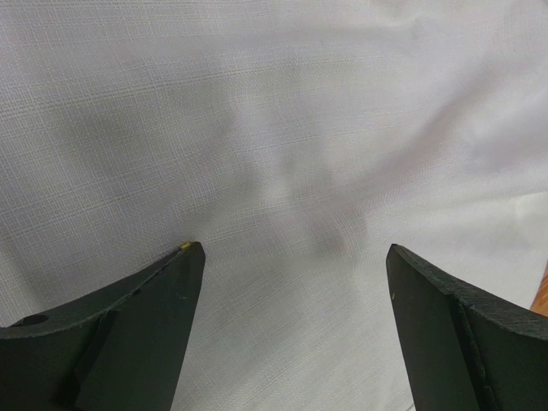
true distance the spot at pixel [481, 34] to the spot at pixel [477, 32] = 0.4 cm
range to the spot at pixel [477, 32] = 23.5 cm
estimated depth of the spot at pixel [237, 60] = 16.5 cm
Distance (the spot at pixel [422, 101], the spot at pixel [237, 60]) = 11.4 cm
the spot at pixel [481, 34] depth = 23.7 cm
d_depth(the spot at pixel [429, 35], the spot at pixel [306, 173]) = 3.6 cm
